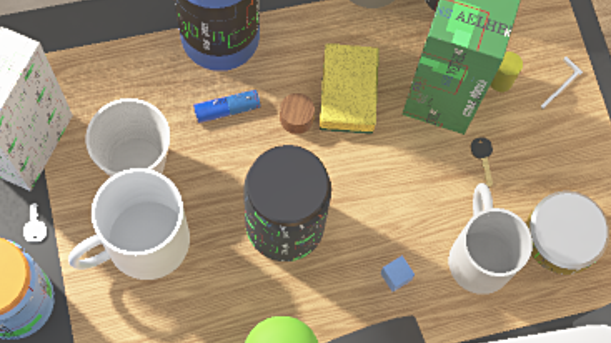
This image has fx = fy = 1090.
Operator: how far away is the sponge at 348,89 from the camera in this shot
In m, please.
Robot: 1.178 meters
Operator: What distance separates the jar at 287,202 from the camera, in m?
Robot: 1.015 meters
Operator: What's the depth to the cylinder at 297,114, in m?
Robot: 1.169 meters
